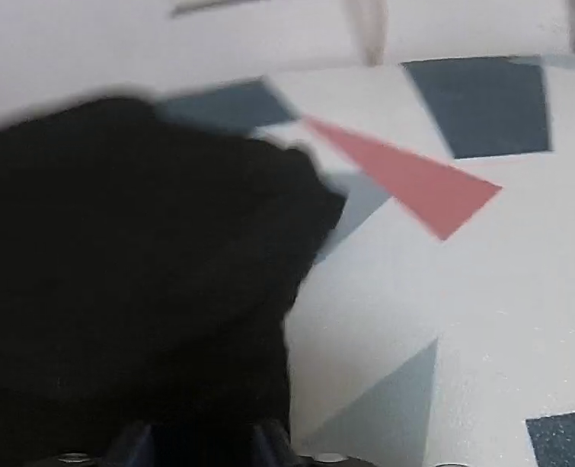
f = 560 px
[request] Quick one: depth of the spot at pixel (265, 164)?
(a) 290mm
(b) 596mm
[reply] (a) 290mm
[request] Quick one: depth of the spot at pixel (421, 92)?
(a) 1177mm
(b) 794mm
(c) 362mm
(d) 536mm
[reply] (c) 362mm
[request] Quick one: depth of the spot at pixel (261, 314)?
(a) 226mm
(b) 153mm
[reply] (a) 226mm
[request] Quick one: depth of the spot at pixel (1, 166)?
(a) 517mm
(b) 365mm
(c) 732mm
(d) 257mm
[reply] (b) 365mm
[request] Quick one: depth of the spot at pixel (122, 17)?
(a) 222mm
(b) 78mm
(c) 374mm
(d) 132mm
[reply] (c) 374mm
[request] Quick one: depth of the spot at pixel (402, 230)?
(a) 274mm
(b) 73mm
(c) 141mm
[reply] (a) 274mm
